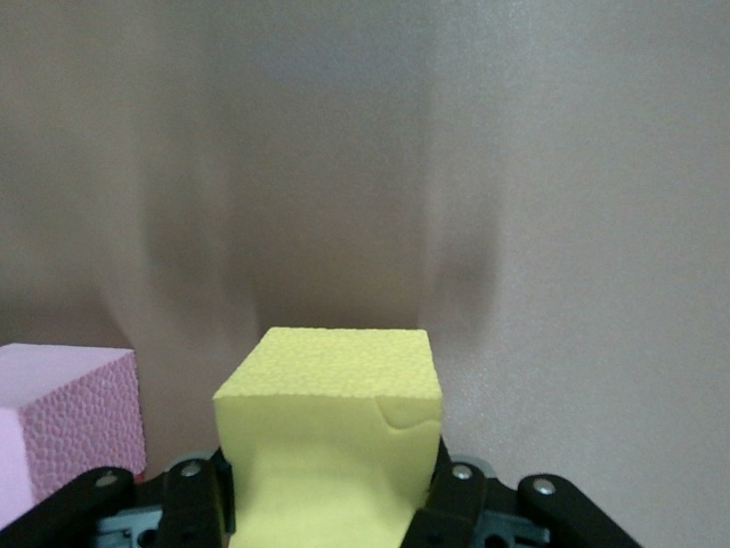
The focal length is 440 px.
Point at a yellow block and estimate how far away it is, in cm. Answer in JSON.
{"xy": [327, 416], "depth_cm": 11.2}
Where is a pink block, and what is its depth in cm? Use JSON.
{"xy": [70, 404], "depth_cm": 16.2}
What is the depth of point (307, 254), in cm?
18.2
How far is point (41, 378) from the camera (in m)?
0.166
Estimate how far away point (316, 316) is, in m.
0.187
